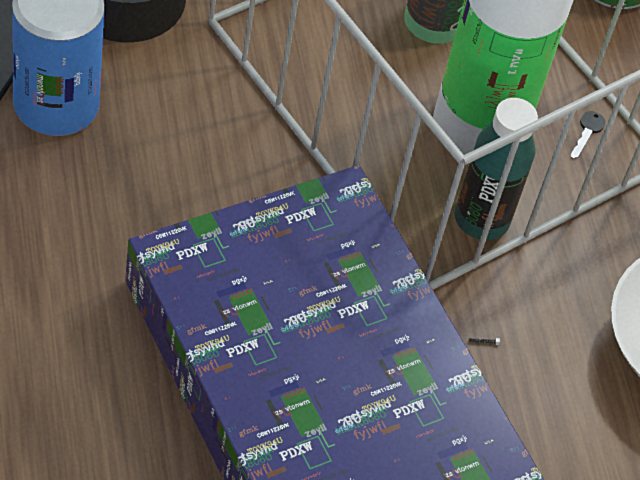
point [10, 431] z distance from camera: 1.4 m.
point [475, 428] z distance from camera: 1.3 m.
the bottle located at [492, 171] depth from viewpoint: 1.4 m.
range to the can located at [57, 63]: 1.4 m.
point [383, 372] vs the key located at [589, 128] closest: Point [383, 372].
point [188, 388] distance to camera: 1.4 m.
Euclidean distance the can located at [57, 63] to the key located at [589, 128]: 0.4 m.
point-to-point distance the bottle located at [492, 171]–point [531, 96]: 0.1 m.
